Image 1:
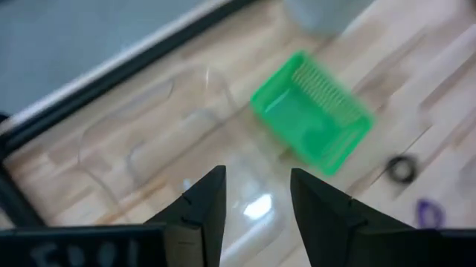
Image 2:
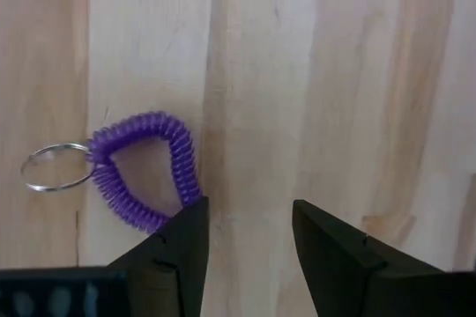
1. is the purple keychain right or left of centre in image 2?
Left.
